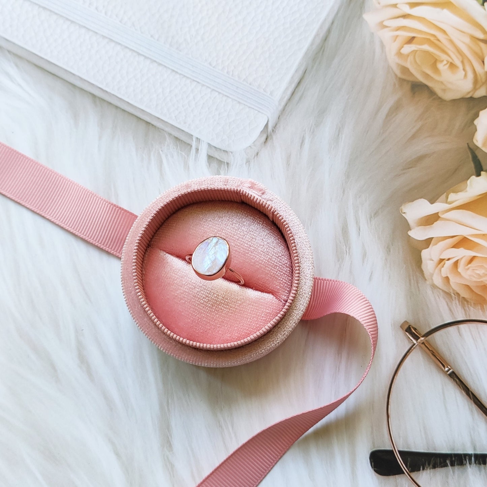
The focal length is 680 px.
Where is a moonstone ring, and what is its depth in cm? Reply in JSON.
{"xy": [212, 259], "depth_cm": 20.7}
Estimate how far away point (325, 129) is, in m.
0.246
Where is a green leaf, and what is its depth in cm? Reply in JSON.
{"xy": [475, 161], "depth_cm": 23.5}
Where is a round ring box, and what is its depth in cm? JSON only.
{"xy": [221, 300], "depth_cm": 21.9}
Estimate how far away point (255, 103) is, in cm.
24.8
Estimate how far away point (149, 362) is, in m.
0.237
